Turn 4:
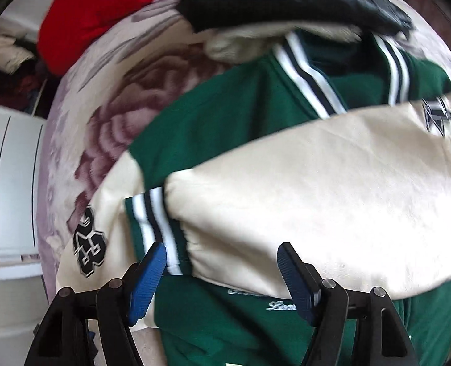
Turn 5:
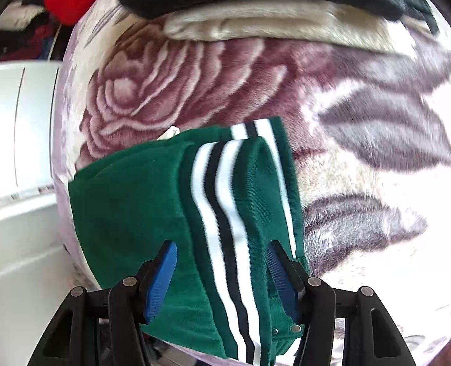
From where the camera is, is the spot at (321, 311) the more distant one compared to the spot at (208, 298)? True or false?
false
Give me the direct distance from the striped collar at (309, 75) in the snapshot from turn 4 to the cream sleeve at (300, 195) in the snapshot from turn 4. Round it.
14 centimeters
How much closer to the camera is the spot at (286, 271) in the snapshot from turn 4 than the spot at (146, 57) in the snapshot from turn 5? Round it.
16 centimeters
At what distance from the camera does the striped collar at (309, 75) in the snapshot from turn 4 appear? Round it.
18 centimeters
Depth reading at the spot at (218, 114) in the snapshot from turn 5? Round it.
22 centimeters
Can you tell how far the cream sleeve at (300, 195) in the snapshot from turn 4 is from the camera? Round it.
16 centimeters
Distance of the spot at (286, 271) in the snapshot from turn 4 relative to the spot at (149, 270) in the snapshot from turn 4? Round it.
7 centimeters
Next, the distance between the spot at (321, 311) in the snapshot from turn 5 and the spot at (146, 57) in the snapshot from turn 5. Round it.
36 centimeters
